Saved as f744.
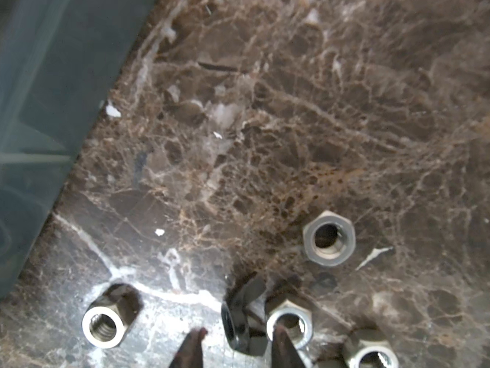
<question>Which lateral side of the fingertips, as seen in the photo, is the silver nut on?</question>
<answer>Right.</answer>
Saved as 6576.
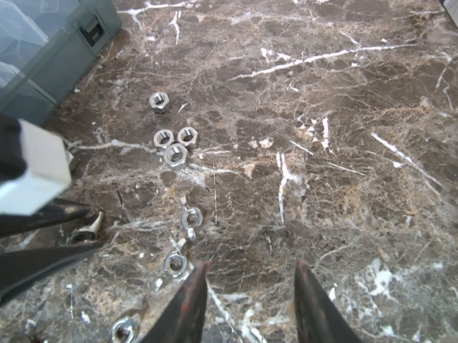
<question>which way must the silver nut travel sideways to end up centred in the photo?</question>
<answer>Right.</answer>
